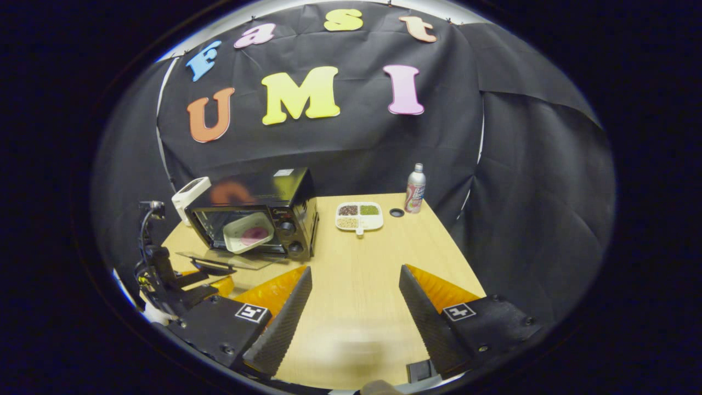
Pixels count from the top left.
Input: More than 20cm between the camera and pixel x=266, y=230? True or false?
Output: true
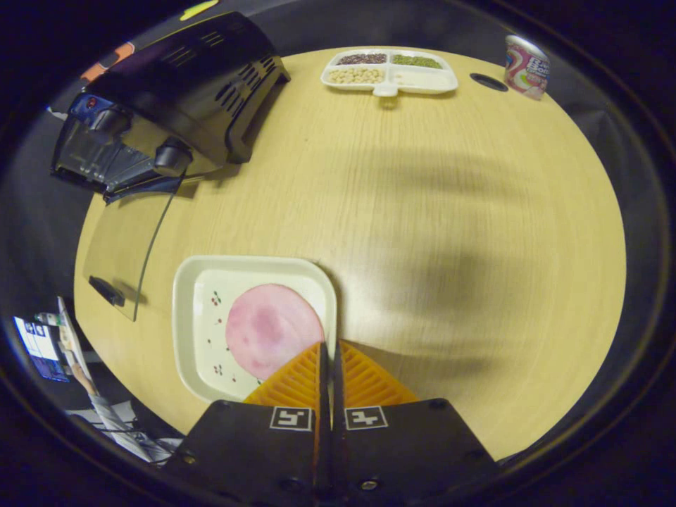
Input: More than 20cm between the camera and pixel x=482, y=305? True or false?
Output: false
